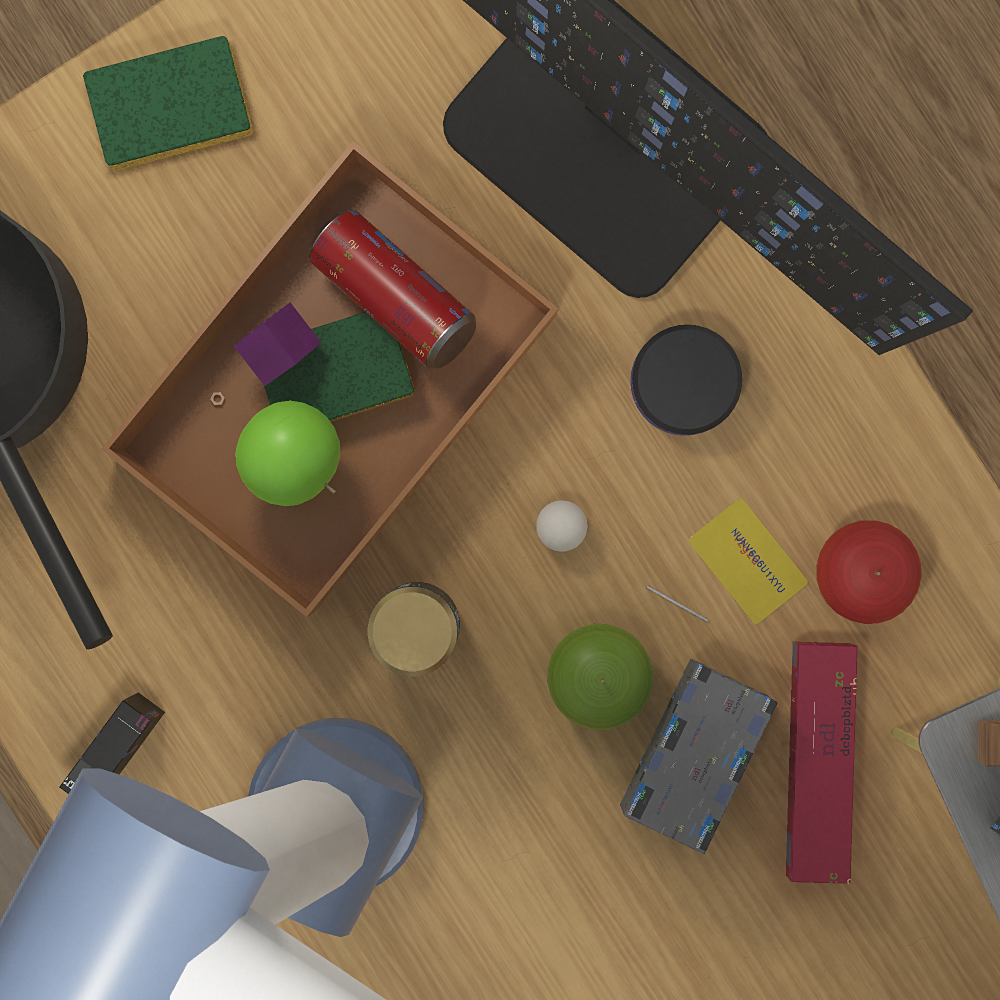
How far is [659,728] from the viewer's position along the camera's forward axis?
72.49 inches

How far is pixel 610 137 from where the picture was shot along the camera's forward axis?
185.4cm

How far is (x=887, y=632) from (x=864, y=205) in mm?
741

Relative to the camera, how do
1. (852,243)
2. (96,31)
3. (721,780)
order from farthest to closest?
1. (96,31)
2. (721,780)
3. (852,243)

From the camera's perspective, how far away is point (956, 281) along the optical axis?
8.117ft

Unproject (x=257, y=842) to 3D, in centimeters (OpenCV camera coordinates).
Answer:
(-13.5, 19.1, 132.5)

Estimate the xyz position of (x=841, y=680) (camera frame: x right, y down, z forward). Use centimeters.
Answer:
(26.3, 13.9, 182.7)

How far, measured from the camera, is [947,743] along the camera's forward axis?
5.457 ft

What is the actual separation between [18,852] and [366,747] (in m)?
0.709

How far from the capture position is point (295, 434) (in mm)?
1751

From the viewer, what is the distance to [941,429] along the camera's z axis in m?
1.864

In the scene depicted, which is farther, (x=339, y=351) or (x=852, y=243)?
(x=339, y=351)

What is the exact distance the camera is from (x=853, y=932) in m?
1.862

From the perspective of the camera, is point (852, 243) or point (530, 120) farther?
point (530, 120)

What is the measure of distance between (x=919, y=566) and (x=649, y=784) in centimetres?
26.5

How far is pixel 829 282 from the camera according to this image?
1.667 m

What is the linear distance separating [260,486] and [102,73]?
1.152 ft

